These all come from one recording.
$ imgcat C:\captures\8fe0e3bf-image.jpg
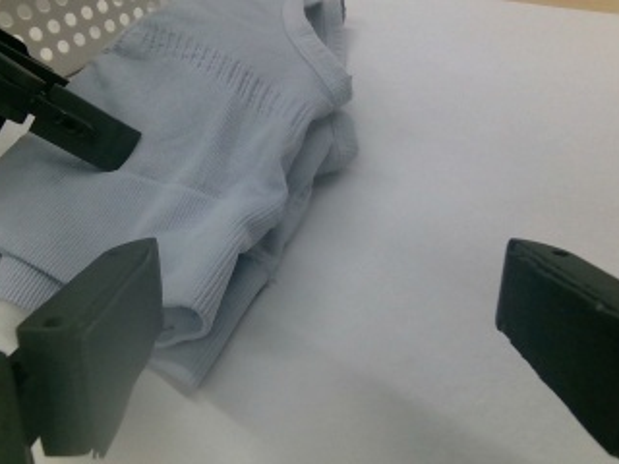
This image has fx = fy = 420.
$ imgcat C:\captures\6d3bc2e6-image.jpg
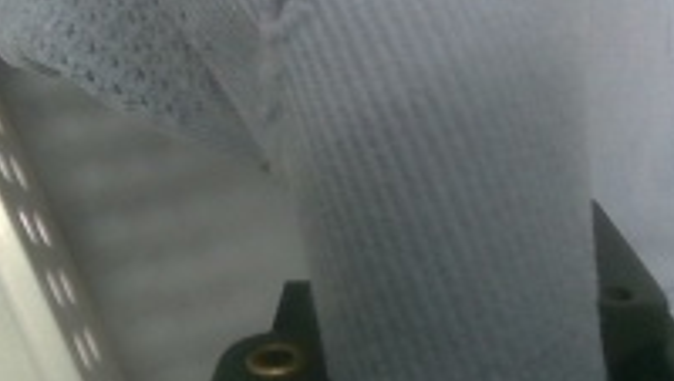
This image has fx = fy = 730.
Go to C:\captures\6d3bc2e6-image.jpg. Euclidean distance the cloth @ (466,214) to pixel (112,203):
16.0 centimeters.
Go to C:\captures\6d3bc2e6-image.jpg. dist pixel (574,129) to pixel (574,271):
1.4 centimeters.
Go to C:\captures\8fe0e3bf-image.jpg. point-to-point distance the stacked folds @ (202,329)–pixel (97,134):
10.3 centimeters.
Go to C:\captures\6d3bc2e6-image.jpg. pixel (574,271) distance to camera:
6.9 centimeters.
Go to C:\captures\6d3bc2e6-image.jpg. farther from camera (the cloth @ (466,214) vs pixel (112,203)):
Pixel (112,203).
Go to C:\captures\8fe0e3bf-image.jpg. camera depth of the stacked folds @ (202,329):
12.8 centimeters.
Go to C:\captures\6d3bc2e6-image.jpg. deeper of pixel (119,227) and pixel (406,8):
Pixel (119,227).
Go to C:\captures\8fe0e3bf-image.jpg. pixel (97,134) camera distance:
17.5 centimeters.
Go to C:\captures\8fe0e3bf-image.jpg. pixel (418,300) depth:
16.4 centimeters.
